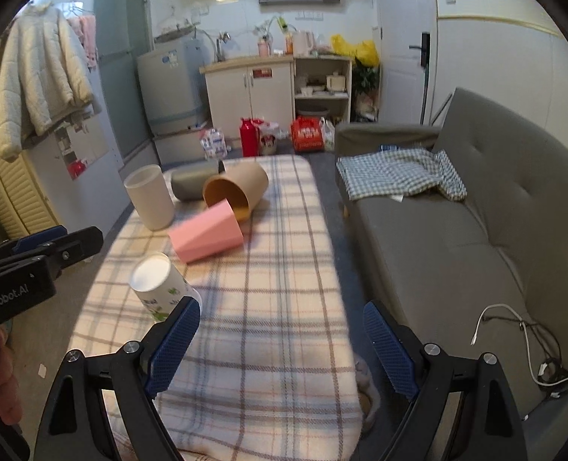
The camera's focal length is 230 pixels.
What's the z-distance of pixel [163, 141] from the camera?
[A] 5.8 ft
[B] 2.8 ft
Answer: A
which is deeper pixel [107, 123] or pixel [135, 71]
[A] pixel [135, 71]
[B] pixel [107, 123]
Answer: A
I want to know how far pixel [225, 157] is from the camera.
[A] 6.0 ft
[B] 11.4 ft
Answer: A
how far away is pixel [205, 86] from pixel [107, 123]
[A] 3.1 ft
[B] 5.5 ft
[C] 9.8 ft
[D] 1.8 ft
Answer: A
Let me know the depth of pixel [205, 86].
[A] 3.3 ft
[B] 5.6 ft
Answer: B
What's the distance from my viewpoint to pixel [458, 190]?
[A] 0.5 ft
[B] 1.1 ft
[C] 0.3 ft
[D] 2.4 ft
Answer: D
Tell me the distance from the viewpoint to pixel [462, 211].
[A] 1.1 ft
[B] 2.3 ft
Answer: B
